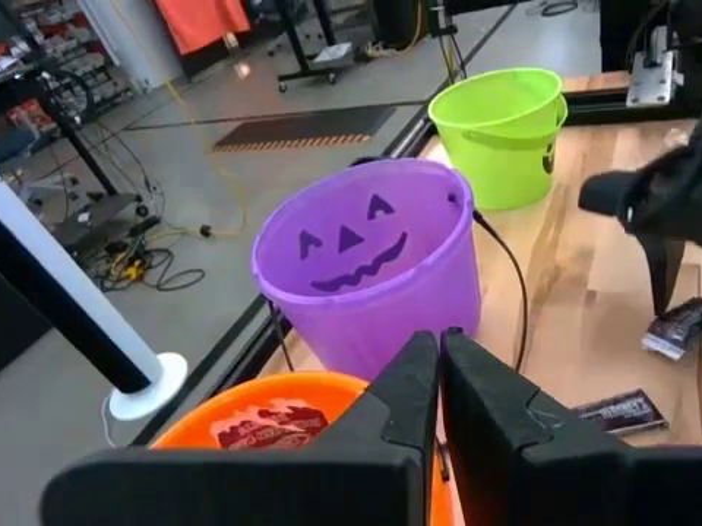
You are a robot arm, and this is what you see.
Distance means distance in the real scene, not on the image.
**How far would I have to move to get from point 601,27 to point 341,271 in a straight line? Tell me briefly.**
Straight line: 76 cm.

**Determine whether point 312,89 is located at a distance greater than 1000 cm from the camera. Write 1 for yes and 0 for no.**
0

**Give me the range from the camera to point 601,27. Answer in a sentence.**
The camera is 85 cm from point 601,27.

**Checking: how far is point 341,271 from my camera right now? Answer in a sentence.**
Its depth is about 46 cm.

